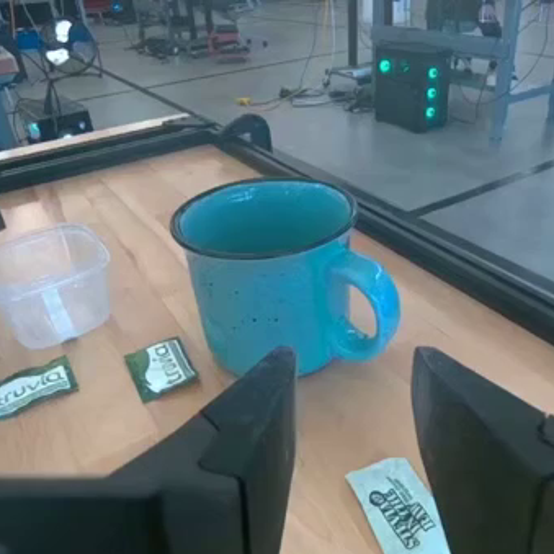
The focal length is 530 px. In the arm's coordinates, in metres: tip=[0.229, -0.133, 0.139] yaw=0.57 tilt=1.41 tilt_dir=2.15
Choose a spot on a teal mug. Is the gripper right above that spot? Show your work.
Teal mug: pixel (265, 280)
Spot straight below the gripper: below the image
Gap right in the image ≈ -0.035 m
Gap up in the image ≈ 0.171 m
Image right, in the arm's axes = (cos(yaw), sin(yaw)) = (cos(0.57), sin(0.57)) = (0.842, 0.540)
Image up, in the arm's axes = (-sin(yaw), cos(yaw)) = (-0.540, 0.842)
Move = gap right * image right + gap up * image up = -0.035 * (0.842, 0.540) + 0.171 * (-0.540, 0.842) = (-0.122, 0.125) m
Goal = tip + move = (0.229, -0.133) + (-0.122, 0.125) = (0.107, -0.008) m
Distance to move = sqrt((-0.122)^2 + 0.125^2) = 0.175 m
Lined up (within 0.02 m)? 0.175 >= 0.02, so no
